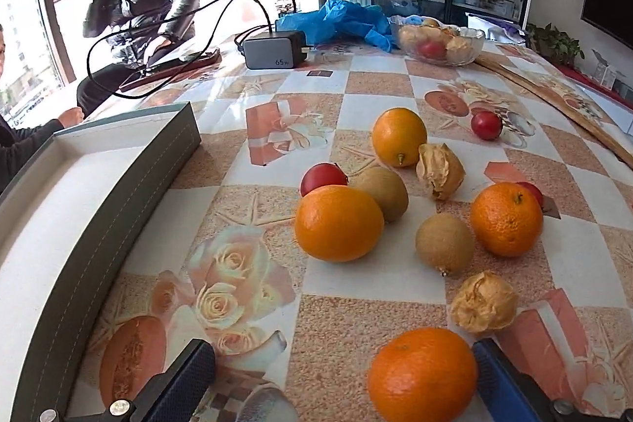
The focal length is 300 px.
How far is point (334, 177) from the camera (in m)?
0.146
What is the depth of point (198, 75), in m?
0.310
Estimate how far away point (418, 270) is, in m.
0.135
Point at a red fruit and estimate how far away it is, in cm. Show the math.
Pixel: (319, 175)
Opposite edges: (301, 182), (342, 171)
Span in the image = √((342 − 301)² + (182 − 171)²) = 42 px
True span ≈ 2.1 cm
Depth = focal length × true span / span in the image = 300 × 2.1 / 42 = 15.0 cm
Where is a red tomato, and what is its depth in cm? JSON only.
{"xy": [428, 49], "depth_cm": 28.4}
